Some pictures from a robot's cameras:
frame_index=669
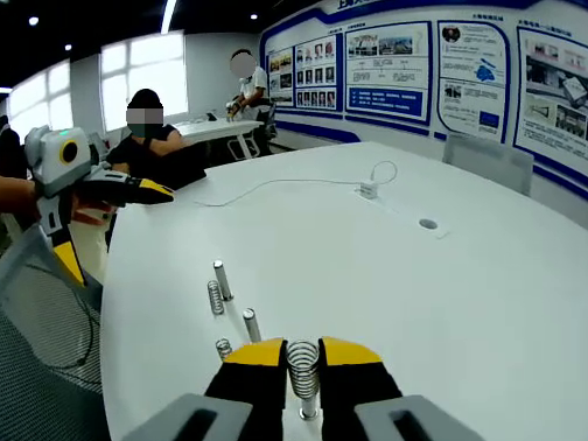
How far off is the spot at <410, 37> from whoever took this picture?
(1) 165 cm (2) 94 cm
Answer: (1)
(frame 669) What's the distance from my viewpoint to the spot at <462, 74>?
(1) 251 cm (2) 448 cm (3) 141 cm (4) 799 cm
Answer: (3)
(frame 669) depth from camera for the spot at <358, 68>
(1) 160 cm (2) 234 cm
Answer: (2)
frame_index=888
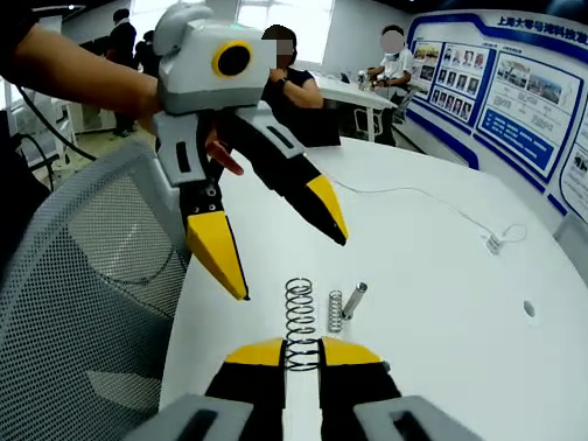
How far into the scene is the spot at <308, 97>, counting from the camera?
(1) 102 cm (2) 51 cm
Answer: (1)
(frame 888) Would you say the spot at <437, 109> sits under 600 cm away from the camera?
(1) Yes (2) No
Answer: (1)
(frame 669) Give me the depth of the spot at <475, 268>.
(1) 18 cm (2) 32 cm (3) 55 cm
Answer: (2)
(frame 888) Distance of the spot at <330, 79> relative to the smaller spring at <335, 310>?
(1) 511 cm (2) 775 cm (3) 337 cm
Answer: (3)
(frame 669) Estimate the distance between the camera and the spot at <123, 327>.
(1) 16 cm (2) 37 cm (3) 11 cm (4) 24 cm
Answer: (4)
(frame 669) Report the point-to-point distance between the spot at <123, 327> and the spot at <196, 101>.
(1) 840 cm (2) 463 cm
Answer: (2)
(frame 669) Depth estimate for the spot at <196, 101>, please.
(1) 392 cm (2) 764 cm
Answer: (1)
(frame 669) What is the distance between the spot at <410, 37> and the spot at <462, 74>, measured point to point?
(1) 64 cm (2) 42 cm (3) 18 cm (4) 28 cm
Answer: (1)
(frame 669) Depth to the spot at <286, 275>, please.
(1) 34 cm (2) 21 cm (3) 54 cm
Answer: (1)
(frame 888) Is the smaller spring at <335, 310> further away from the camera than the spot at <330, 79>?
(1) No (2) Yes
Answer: (1)
